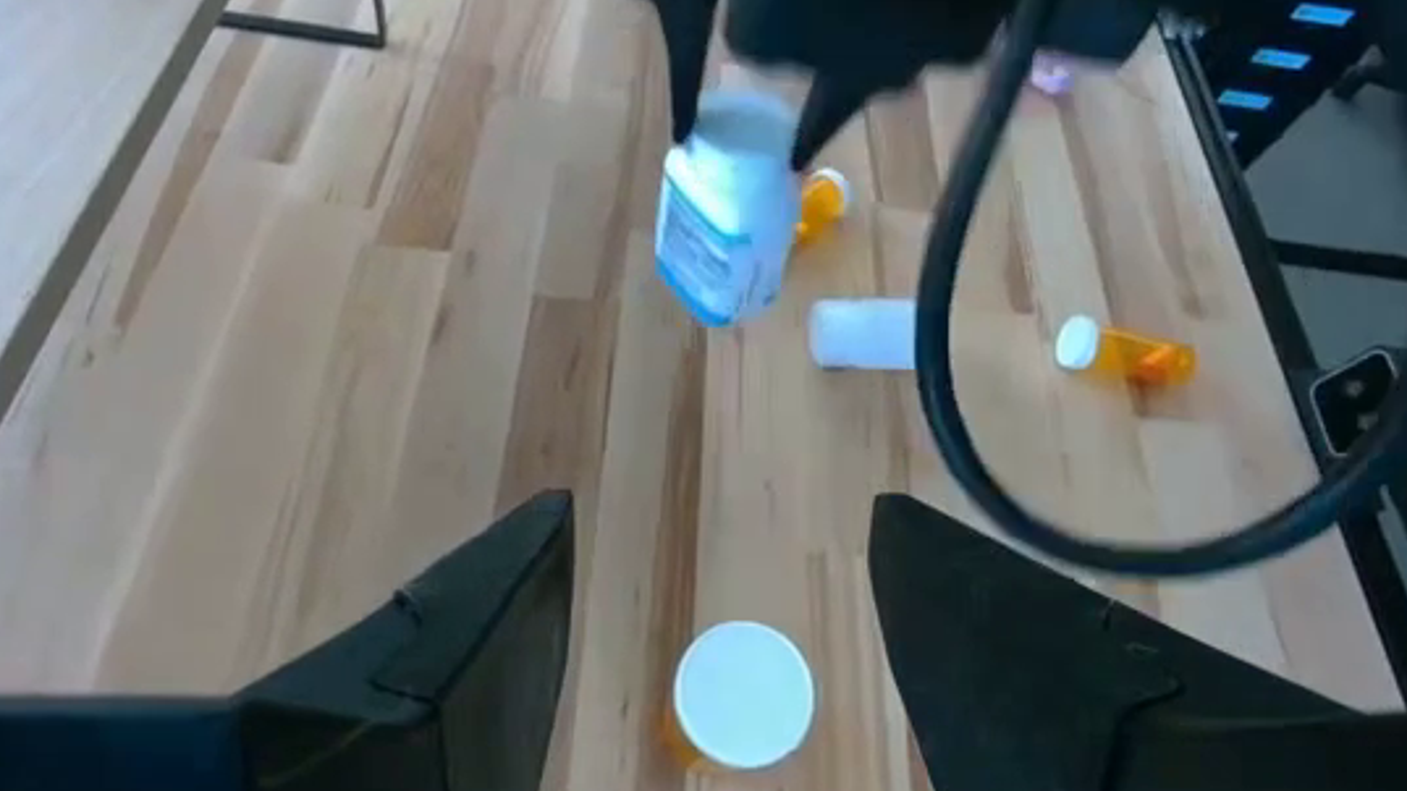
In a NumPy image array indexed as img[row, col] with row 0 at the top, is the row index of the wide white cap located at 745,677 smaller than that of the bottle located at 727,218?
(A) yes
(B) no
B
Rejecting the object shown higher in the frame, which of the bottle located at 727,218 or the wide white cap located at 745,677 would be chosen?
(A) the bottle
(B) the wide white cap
B
